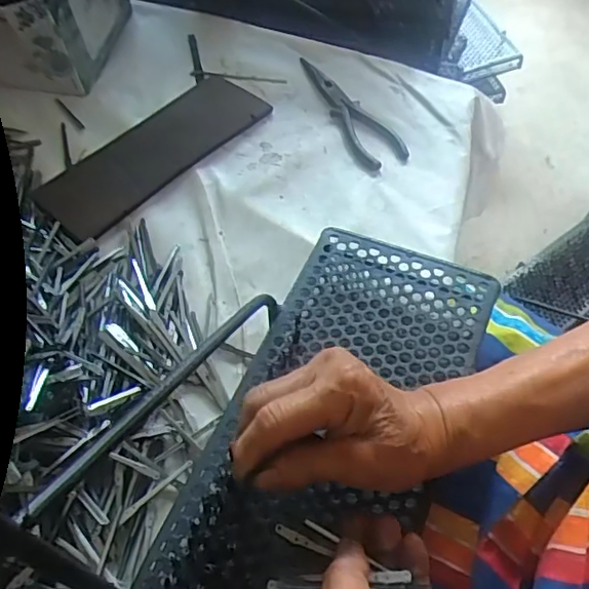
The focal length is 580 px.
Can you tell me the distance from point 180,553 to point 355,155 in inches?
16.96

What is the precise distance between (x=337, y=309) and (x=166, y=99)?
0.38m

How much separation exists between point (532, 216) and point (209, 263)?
0.99 meters

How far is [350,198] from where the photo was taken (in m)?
0.59

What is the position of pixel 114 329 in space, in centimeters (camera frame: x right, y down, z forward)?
(-14.9, 2.9, 48.4)

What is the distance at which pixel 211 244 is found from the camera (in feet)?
1.83

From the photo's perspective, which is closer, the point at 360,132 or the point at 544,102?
the point at 360,132

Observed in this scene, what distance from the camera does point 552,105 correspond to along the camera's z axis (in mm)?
1556

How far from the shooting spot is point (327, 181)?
1.973 feet

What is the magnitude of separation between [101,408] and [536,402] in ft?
0.98

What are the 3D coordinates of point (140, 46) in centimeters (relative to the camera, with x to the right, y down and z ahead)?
(-19.2, -30.9, 72.7)

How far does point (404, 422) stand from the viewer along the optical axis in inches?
12.06

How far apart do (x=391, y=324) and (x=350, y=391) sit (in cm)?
14.8

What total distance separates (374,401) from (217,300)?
258mm

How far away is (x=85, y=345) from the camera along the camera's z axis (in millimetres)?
474

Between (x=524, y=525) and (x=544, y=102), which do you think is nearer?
(x=524, y=525)

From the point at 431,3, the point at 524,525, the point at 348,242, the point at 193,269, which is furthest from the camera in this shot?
the point at 431,3

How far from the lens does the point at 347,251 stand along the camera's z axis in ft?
1.56

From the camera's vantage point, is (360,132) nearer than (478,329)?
No

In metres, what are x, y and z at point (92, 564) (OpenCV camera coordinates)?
(-0.137, 0.183, 0.396)

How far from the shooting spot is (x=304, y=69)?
704mm

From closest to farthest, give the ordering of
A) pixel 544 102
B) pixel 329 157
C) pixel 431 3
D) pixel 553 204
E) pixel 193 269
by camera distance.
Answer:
1. pixel 193 269
2. pixel 329 157
3. pixel 431 3
4. pixel 553 204
5. pixel 544 102

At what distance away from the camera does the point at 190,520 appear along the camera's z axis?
0.36 m
